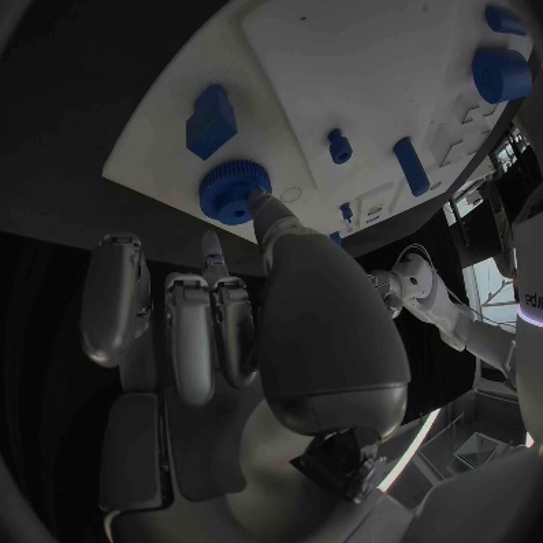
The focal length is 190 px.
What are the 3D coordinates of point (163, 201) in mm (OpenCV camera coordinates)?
(-89, -45, 130)

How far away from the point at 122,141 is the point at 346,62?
12.4 centimetres

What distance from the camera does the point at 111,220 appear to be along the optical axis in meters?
0.131

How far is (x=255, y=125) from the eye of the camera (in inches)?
3.79

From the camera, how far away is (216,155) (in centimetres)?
10.8

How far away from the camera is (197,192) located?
136mm

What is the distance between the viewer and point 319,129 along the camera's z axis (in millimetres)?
93

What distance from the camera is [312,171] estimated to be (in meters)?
0.130

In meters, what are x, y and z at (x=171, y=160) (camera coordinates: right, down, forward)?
(-0.065, -0.058, 0.099)

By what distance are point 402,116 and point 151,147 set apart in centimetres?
16.6

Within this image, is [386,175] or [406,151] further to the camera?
[386,175]

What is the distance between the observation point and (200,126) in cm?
6.5

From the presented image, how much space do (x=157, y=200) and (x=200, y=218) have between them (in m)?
0.046

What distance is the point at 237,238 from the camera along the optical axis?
247 millimetres

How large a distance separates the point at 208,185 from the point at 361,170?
0.129m

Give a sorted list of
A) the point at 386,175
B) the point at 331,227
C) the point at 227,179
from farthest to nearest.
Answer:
the point at 331,227
the point at 386,175
the point at 227,179

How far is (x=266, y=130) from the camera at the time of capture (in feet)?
0.335

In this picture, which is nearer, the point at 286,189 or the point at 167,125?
the point at 167,125

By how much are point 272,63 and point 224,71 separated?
0.082 feet

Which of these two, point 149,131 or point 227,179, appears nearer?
point 149,131

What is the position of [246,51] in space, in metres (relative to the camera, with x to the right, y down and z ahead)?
(-0.009, -0.078, 0.057)

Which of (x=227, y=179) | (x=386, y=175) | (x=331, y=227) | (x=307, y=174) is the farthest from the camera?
(x=331, y=227)
